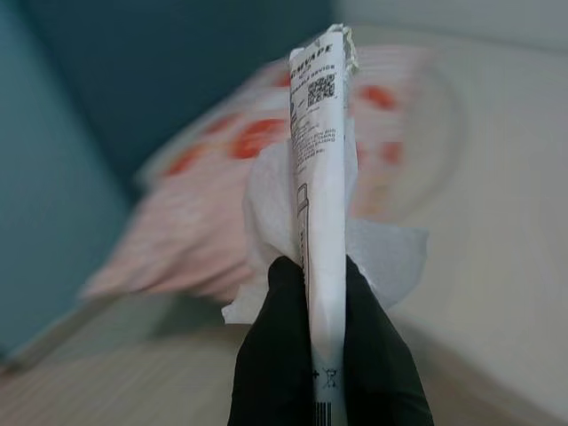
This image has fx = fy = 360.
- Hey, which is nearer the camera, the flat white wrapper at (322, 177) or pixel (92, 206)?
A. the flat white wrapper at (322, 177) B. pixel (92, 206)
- A.
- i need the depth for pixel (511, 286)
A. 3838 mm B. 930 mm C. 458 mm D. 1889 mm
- C.
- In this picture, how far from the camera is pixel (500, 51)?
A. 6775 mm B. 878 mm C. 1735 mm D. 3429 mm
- B.
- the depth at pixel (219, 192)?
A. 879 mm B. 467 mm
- B.
